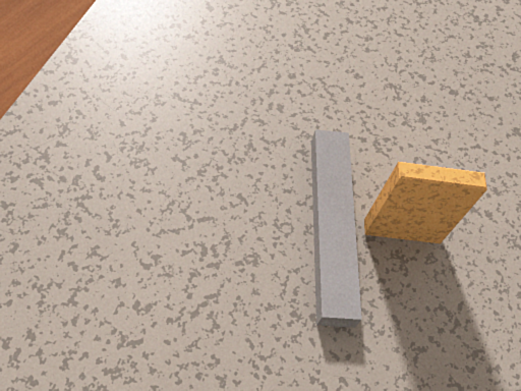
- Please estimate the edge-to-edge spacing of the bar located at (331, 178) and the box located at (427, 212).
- About 0.007 metres
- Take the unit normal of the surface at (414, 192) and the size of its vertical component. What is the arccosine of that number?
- About 90 degrees
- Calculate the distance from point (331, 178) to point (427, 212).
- About 0.048 metres
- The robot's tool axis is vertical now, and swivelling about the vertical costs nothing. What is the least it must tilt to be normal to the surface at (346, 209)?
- About 0 degrees
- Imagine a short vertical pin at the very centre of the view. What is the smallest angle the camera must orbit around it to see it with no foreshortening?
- About 58 degrees
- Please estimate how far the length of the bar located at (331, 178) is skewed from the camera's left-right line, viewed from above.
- About 89 degrees
